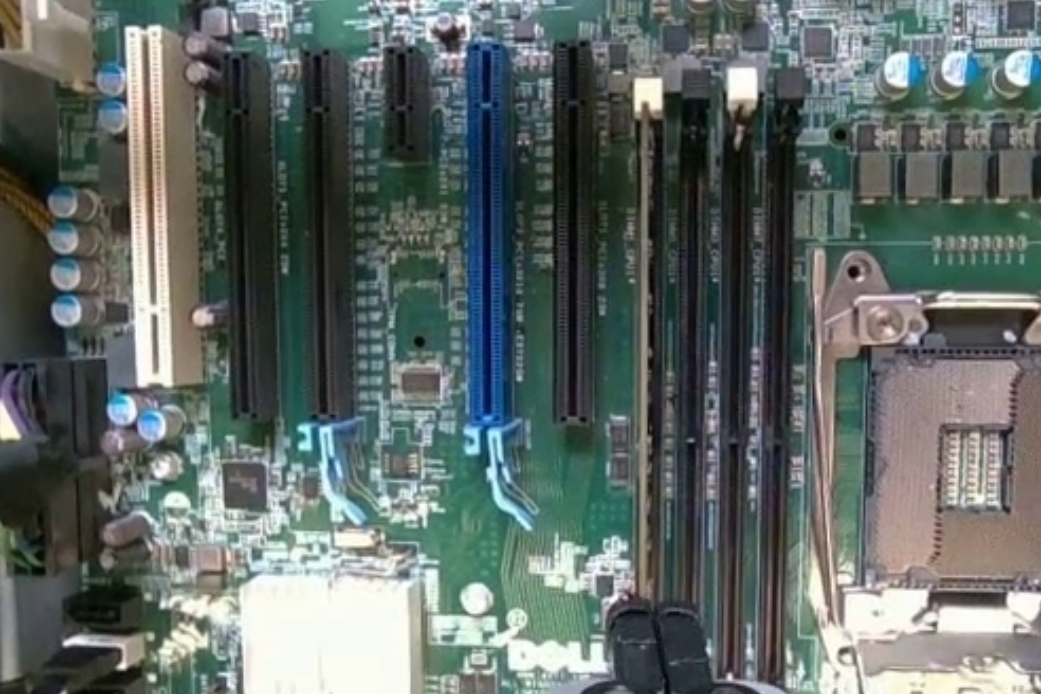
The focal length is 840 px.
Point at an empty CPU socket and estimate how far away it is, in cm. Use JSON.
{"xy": [978, 468], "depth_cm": 19.9}
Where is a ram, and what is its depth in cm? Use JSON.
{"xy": [644, 339], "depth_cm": 18.4}
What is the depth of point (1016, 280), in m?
0.20
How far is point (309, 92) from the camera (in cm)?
20.0
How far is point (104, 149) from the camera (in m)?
0.21
